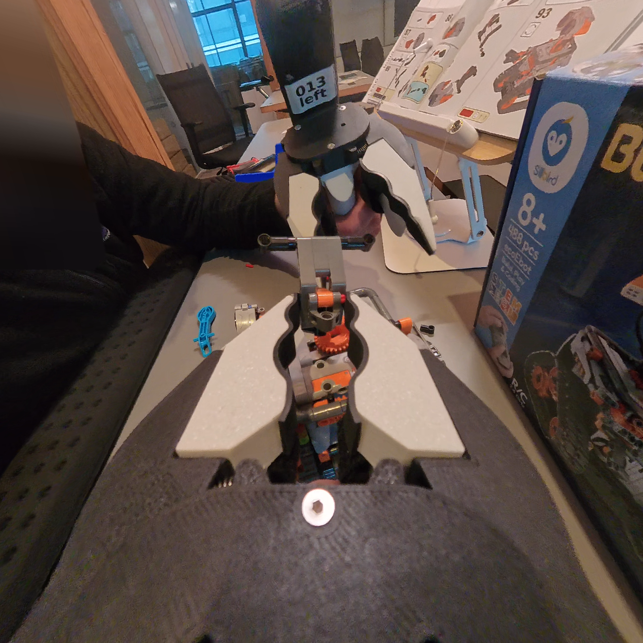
The camera sees point <519, 554> at a depth of 1.7 inches.
The camera sees point <65, 330> at a depth of 13.0 inches.
The camera sees point <106, 167> at a depth of 15.4 inches.
The camera sees point <215, 529> at a depth of 1.8 inches.
The camera sees point <627, 249> at a depth of 4.9 inches.
The camera sees point <561, 333> at a depth of 6.9 inches.
The estimated depth of point <583, 340> from the camera is 6.3 inches.
The straight-line distance between point <65, 330> and point <583, 340> is 19.7 inches.
